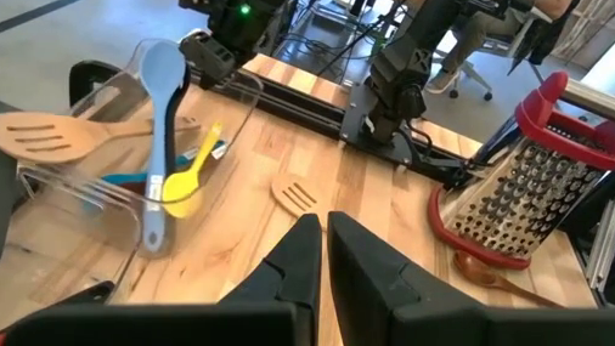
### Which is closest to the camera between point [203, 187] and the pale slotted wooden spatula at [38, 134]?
pale slotted wooden spatula at [38, 134]

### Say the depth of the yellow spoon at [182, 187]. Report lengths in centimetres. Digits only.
41.7

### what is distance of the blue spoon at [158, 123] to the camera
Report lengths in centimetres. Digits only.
43.5

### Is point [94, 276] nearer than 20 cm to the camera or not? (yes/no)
no

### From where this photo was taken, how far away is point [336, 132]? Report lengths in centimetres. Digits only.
65.8

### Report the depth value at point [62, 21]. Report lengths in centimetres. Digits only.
216.0

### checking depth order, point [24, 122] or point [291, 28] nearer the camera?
point [24, 122]

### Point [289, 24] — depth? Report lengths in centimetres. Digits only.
248.4

